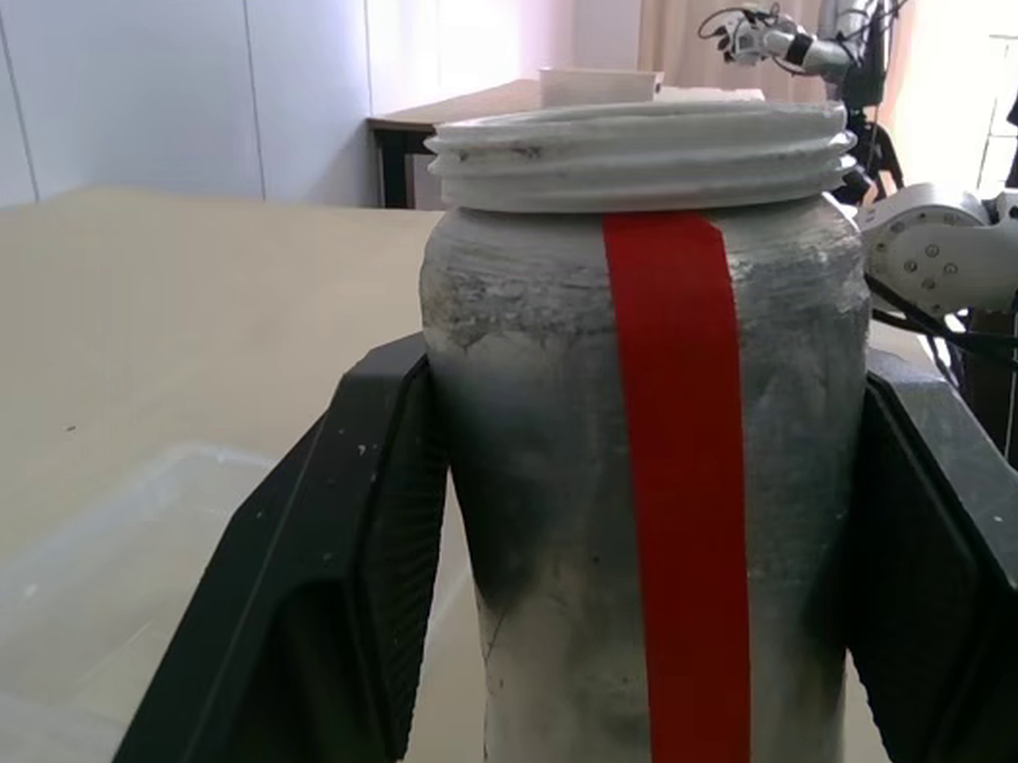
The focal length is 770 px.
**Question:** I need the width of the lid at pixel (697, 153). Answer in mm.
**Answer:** 10 millimeters

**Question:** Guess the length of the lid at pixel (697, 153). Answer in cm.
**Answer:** 4.1 centimeters

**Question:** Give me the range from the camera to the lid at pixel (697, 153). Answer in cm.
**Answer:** 6.8 centimeters

